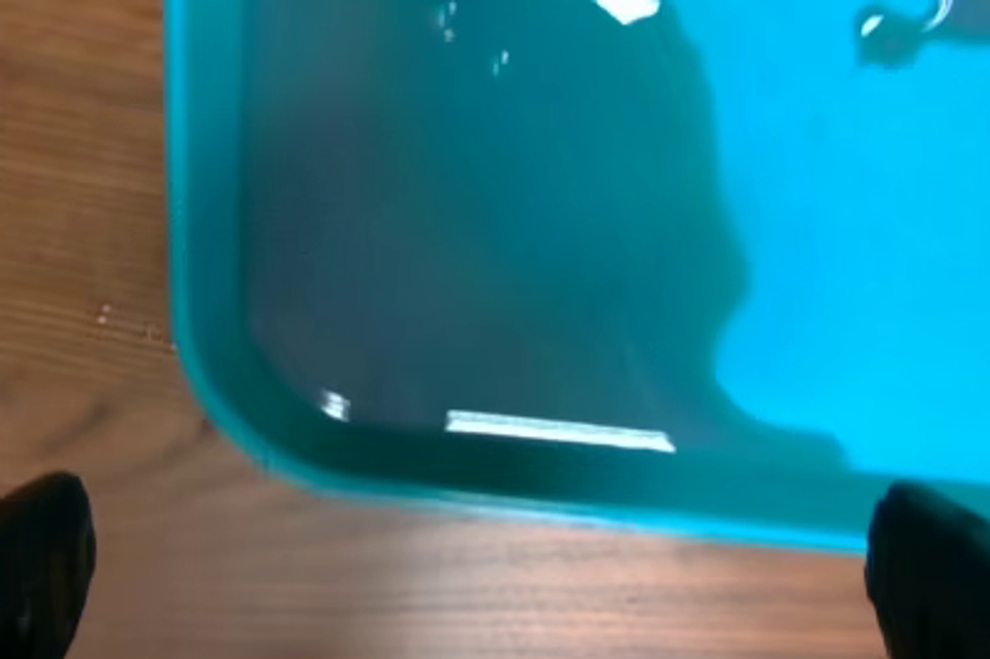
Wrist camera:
Needed: the hand-frame displacement taking the fingertips to the turquoise tray at pixel (x=717, y=99).
Options: 5.5 centimeters left, 1.8 centimeters up and 11.1 centimeters forward | 5.5 centimeters right, 1.8 centimeters up and 11.1 centimeters forward
5.5 centimeters right, 1.8 centimeters up and 11.1 centimeters forward
